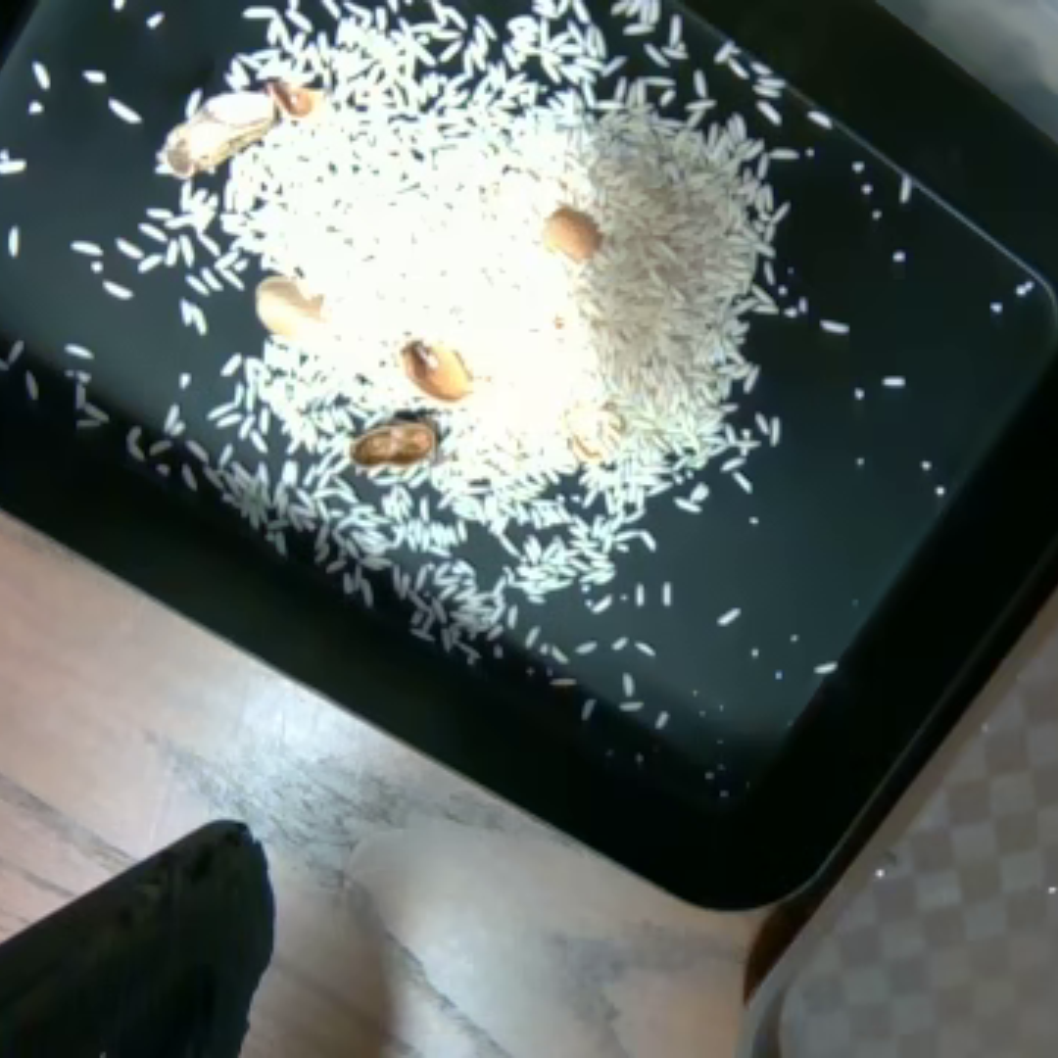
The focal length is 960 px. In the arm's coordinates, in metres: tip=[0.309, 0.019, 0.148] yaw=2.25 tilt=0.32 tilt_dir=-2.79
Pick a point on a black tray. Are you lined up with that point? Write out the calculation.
Black tray: at (900, 571)
Going straight down, the gripper lands at: (598, 570)
Offset right in the picture ≈ 0.080 m
Offset up in the picture ≈ -0.001 m
Picture right, in the arm's axes = (cos(yaw), sin(yaw)) = (cos(2.25), sin(2.25)) = (-0.628, 0.778)
Picture up, in the arm's axes = (-sin(yaw), cos(yaw)) = (-0.778, -0.628)
Move = offset right × picture right + offset up × picture up = 0.080 × (-0.628, 0.778) + (-0.001) × (-0.778, -0.628) = (-0.049, 0.063) m
New position = tip + move = (0.309, 0.019) + (-0.049, 0.063) = (0.260, 0.082) m
Length of the move = √((-0.049)² + 0.063²) = 0.080 m
Lined up (within 0.02 m)? 0.080 ≥ 0.02, so no
